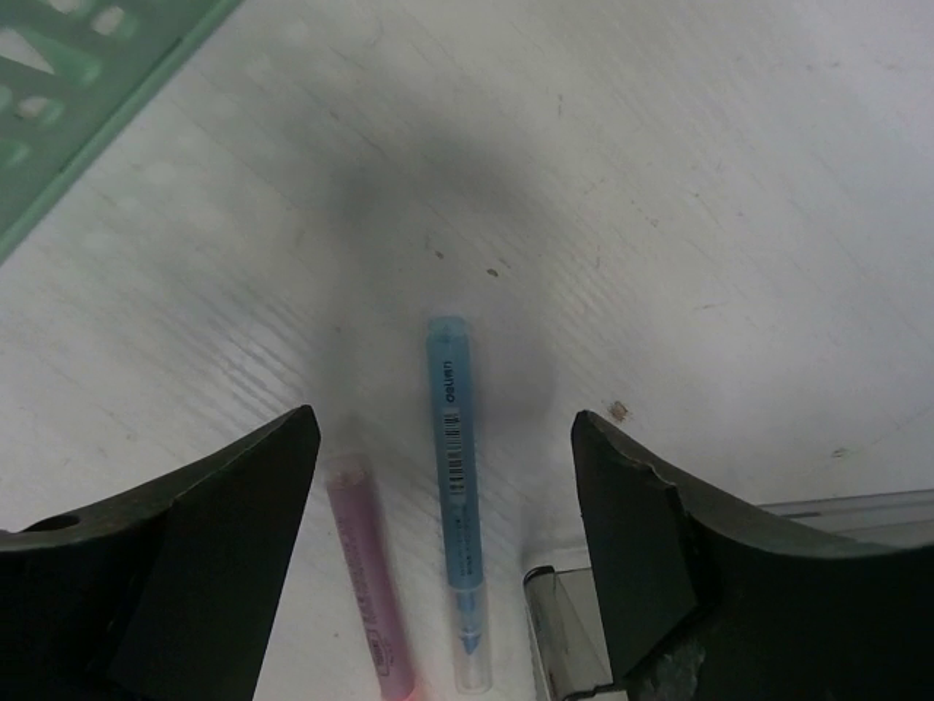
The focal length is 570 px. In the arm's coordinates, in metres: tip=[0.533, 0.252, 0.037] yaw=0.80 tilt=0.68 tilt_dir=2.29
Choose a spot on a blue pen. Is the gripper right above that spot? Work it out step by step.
Blue pen: pixel (448, 349)
Spot straight below the gripper: (442, 411)
Gap right in the image ≈ 0.002 m
Gap up in the image ≈ 0.018 m
Image right, in the arm's axes = (cos(yaw), sin(yaw)) = (cos(0.80), sin(0.80)) = (0.697, 0.717)
Image up, in the arm's axes = (-sin(yaw), cos(yaw)) = (-0.717, 0.697)
Move = gap right × image right + gap up × image up = 0.002 × (0.697, 0.717) + 0.018 × (-0.717, 0.697) = (-0.012, 0.014) m
Target = tip + move = (0.533, 0.252) + (-0.012, 0.014) = (0.521, 0.266) m
Length of the move = √((-0.012)² + 0.014²) = 0.018 m
Lined up (within 0.02 m)? 0.018 < 0.02, so yes
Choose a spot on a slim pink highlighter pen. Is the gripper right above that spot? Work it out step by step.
Slim pink highlighter pen: pixel (352, 492)
Spot straight below the gripper: (442, 411)
Gap right in the image ≈ -0.027 m
Gap up in the image ≈ -0.026 m
Image right, in the arm's axes = (cos(yaw), sin(yaw)) = (cos(0.80), sin(0.80)) = (0.697, 0.717)
Image up, in the arm's axes = (-sin(yaw), cos(yaw)) = (-0.717, 0.697)
Move = gap right × image right + gap up × image up = -0.027 × (0.697, 0.717) + (-0.026) × (-0.717, 0.697) = (0.000, -0.037) m
Target = tip + move = (0.533, 0.252) + (0.000, -0.037) = (0.533, 0.215) m
Length of the move = √(0.000² + (-0.037)²) = 0.037 m
Lined up (within 0.02 m)? 0.037 ≥ 0.02, so no
